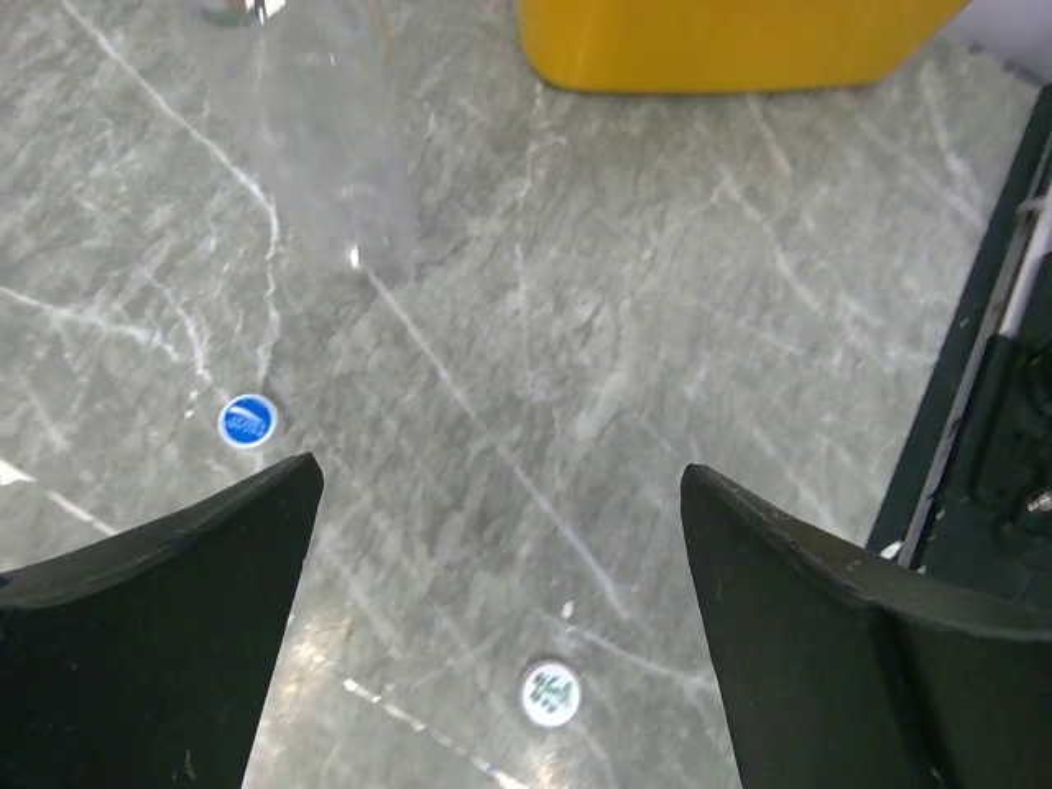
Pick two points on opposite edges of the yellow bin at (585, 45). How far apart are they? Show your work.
Physical size ~ 25.8 cm
Opposite edges: (523, 46), (918, 46)
Size in the image = 918 - 523 = 395 px
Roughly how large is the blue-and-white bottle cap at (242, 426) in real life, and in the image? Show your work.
Physical size ~ 2.9 cm
Opposite edges: (227, 442), (268, 401)
Size in the image = sqrt((268 - 227)**2 + (442 - 401)**2) = 58 px
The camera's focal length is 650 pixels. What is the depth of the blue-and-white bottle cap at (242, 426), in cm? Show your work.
Depth = focal length * physical size / size in the image = 650 * 2.9 / 58 = 32.5 cm
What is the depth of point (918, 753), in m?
0.067
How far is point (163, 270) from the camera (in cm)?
36.4
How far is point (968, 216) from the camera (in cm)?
44.2
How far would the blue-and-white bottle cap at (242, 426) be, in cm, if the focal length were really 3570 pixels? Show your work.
Depth = focal length * physical size / size in the image = 3570 * 2.9 / 58 = 178.5 cm
